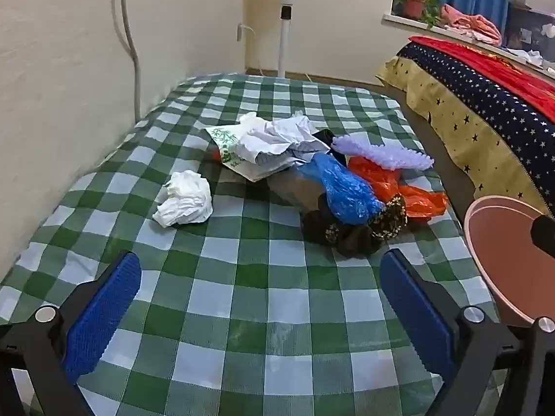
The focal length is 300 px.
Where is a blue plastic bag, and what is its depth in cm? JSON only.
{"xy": [352, 202], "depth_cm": 24.3}
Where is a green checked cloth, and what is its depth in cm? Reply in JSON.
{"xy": [259, 356], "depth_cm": 17.6}
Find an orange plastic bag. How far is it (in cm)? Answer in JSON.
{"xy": [422, 204], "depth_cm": 27.6}
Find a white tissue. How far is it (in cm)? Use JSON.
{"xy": [188, 204], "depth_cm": 26.8}
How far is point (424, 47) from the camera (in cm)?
92.0
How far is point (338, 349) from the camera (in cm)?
18.2
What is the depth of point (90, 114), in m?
0.341
